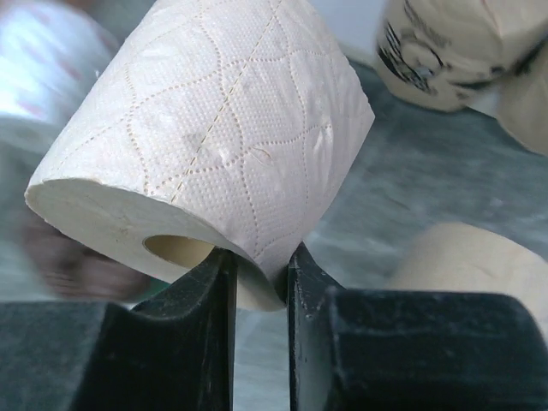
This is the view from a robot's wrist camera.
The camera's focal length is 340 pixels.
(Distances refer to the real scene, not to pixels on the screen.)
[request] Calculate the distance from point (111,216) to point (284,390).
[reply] around 25.9 cm
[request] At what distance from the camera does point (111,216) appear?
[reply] around 11.1 cm
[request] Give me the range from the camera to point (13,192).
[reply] around 37.0 cm
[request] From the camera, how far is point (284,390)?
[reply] around 30.2 cm
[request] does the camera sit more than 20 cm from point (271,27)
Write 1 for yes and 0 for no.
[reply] 0
